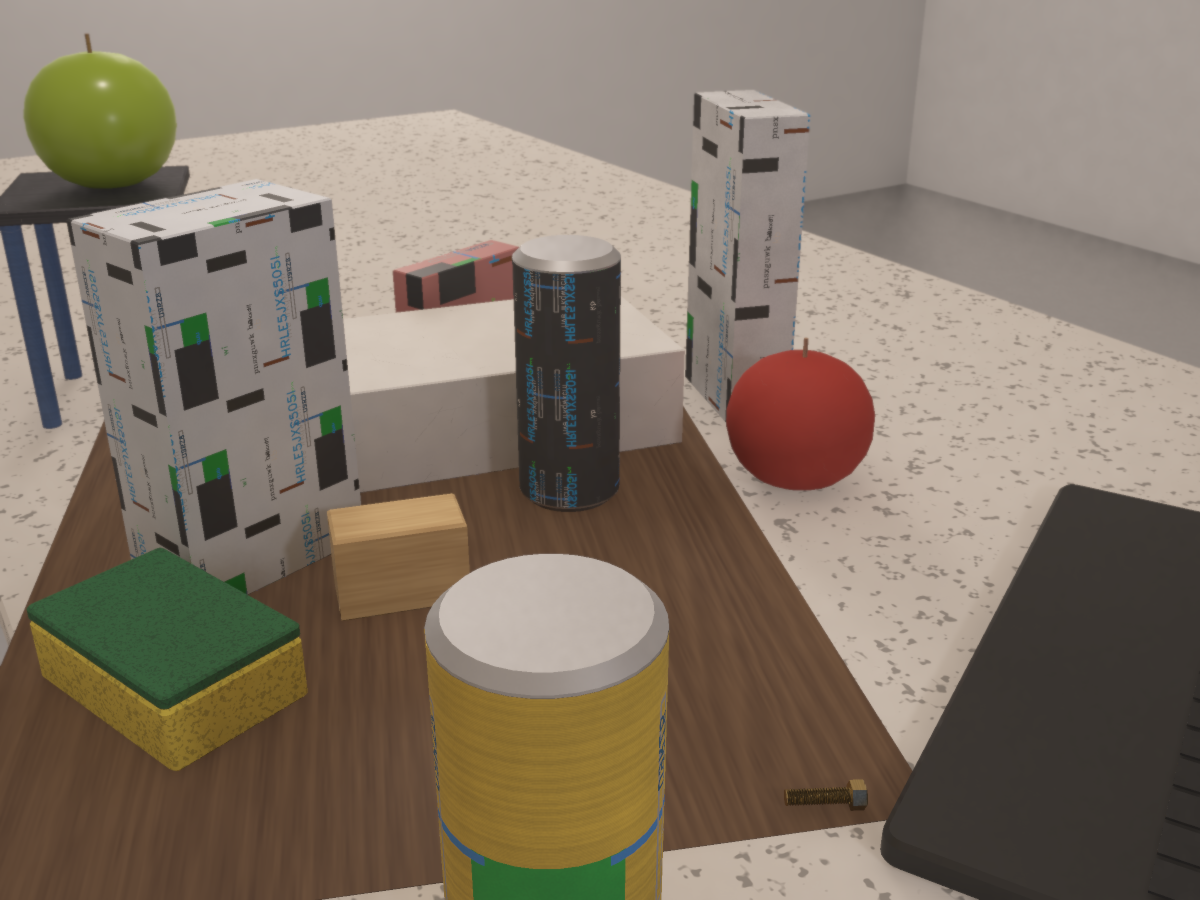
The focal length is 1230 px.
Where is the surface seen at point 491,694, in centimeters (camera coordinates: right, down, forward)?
(-2.7, 6.1, 30.6)

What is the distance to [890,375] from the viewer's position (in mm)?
804

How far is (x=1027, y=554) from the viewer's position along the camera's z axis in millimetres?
575

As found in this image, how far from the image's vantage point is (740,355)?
2.334ft

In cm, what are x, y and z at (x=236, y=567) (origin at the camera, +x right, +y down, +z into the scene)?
(-16.4, 5.3, 55.3)

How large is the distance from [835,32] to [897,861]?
12.467 feet

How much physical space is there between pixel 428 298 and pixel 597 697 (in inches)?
19.24

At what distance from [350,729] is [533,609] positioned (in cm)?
17.8

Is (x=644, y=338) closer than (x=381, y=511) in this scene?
No

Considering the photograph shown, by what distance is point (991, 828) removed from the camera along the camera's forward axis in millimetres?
411

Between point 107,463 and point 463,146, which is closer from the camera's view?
point 107,463

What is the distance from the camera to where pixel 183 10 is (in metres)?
2.811

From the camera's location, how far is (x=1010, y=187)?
12.813ft

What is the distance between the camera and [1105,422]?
737 millimetres

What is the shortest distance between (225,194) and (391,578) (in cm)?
18.4

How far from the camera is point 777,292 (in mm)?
701

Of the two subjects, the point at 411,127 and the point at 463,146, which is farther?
the point at 411,127
